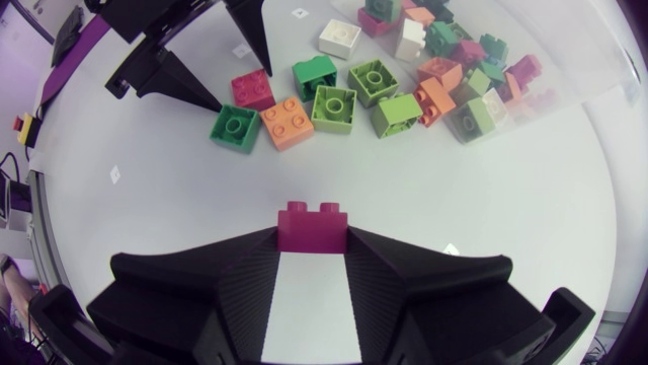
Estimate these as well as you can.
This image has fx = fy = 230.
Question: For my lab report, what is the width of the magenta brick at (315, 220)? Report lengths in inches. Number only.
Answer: 0.7

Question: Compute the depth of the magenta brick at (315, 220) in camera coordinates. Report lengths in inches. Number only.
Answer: 3.8

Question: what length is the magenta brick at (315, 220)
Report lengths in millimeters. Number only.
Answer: 30

